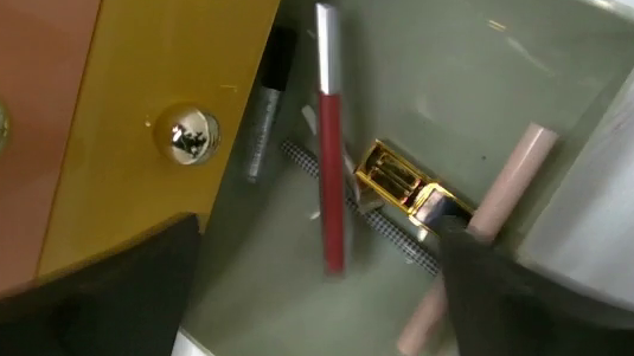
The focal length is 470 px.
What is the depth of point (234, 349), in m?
0.233
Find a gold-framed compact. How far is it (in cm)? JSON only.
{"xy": [402, 183], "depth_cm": 23.4}
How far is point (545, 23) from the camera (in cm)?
17.1
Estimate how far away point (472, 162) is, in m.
0.243
